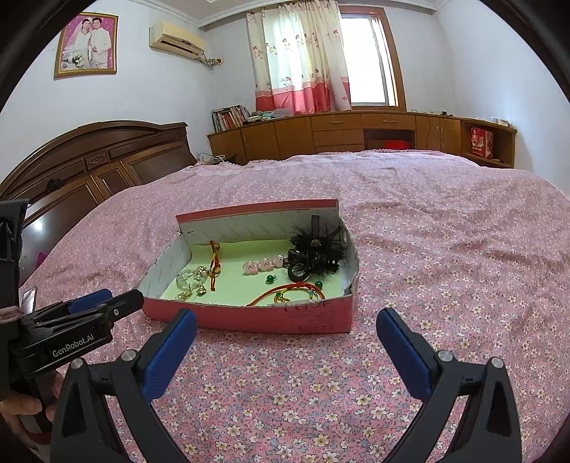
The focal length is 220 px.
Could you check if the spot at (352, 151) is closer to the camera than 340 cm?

yes

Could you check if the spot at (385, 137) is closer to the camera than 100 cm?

no

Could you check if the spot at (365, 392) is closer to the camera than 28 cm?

yes

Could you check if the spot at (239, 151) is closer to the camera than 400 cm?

yes

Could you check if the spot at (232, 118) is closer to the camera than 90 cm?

no

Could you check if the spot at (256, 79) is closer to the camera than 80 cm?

no

